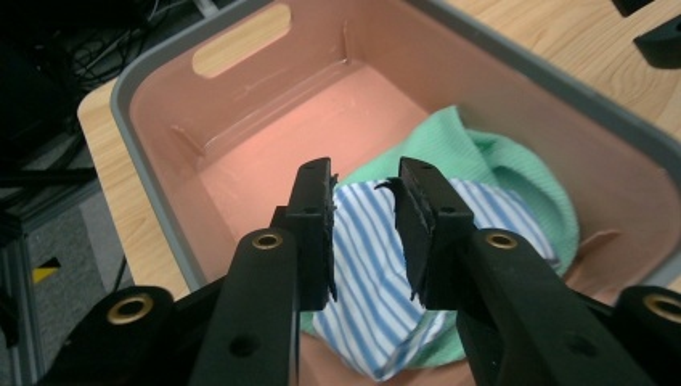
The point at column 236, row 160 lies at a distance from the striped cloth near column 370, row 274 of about 15.2 centimeters.
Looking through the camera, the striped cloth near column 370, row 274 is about 19.2 centimeters away.
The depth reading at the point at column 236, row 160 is 28.1 centimeters.
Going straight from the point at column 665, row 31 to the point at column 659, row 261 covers 8.4 centimeters.
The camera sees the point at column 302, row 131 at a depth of 28.4 centimeters.
